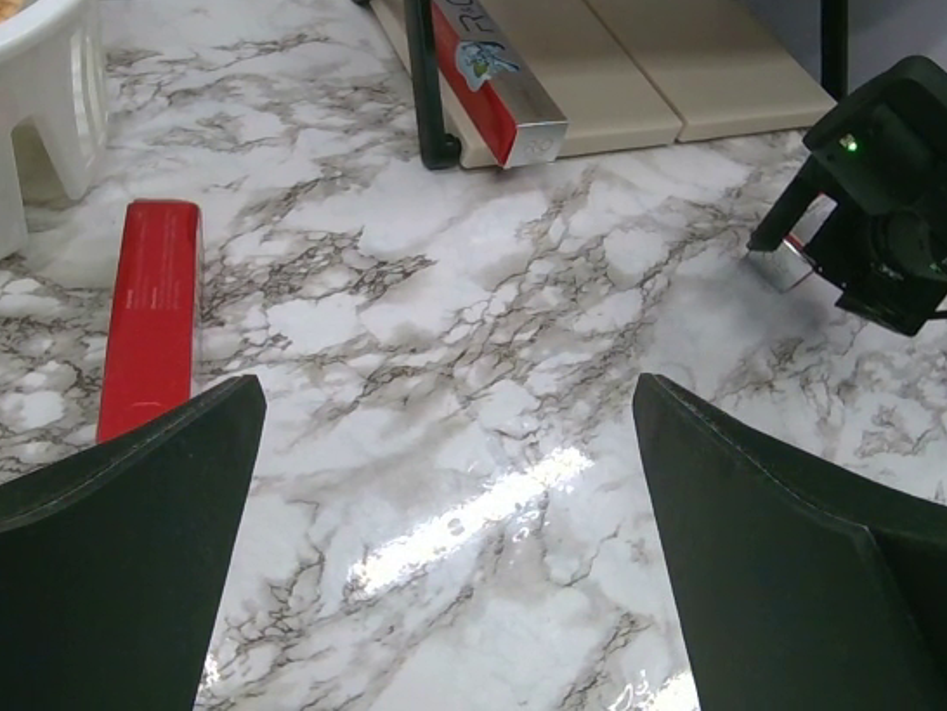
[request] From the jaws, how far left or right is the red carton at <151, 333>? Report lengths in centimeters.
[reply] From here, 15.7 cm left.
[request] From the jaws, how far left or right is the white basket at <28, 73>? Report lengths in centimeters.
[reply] From here, 20.1 cm left.
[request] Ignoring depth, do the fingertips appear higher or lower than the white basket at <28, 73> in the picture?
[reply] The fingertips are lower in the picture.
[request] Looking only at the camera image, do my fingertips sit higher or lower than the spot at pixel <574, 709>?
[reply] In the camera image, the fingertips appear higher than the spot at pixel <574, 709>.
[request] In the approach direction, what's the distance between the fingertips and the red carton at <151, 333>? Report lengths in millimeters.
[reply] 129 mm ahead.
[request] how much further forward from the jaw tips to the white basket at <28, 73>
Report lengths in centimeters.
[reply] Something like 20.4 cm.
